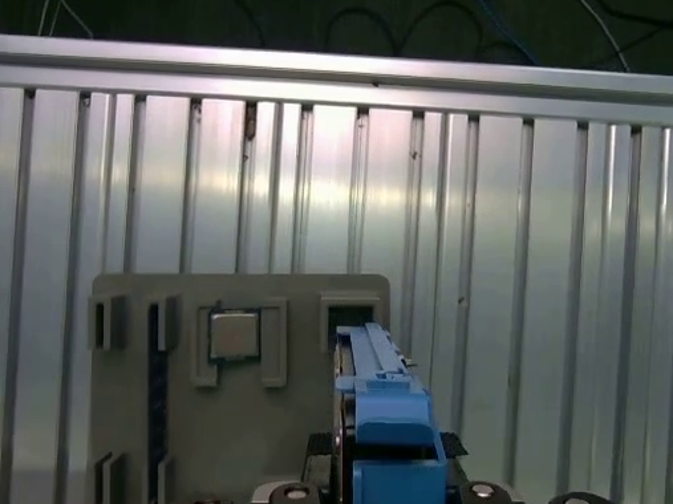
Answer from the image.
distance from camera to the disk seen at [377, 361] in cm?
About 17.9 cm.
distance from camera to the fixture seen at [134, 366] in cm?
About 36.6 cm.
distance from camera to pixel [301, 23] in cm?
About 121.3 cm.
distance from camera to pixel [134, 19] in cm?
About 122.5 cm.
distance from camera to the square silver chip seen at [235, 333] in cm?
About 35.7 cm.
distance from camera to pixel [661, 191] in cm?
About 37.6 cm.
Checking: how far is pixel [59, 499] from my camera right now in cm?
About 37.4 cm.
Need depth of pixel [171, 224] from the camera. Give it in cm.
About 37.6 cm.
